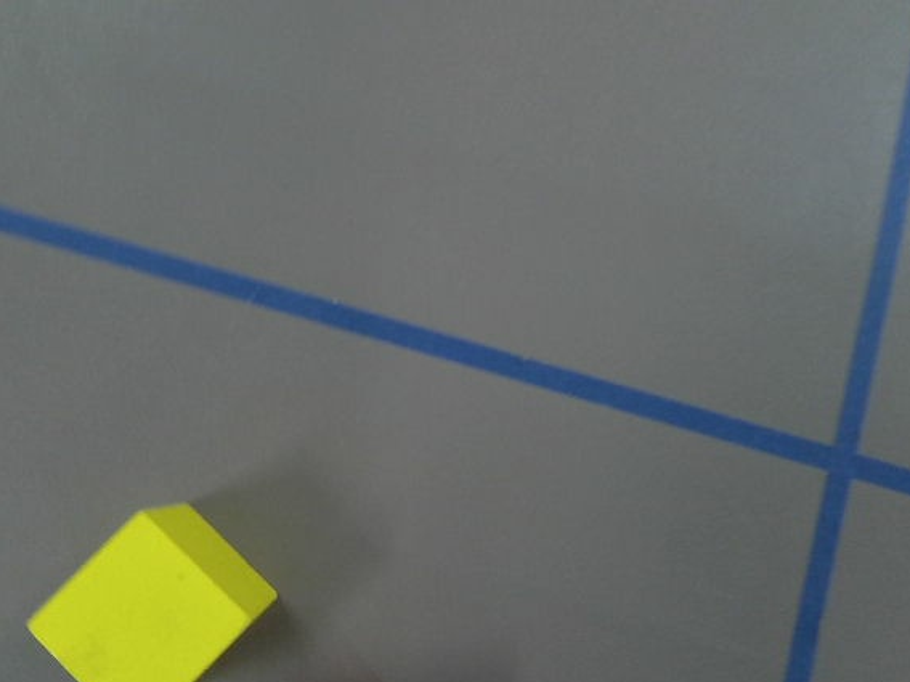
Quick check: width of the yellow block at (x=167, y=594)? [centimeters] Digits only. 6.4
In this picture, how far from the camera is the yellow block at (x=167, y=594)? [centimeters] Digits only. 23.0
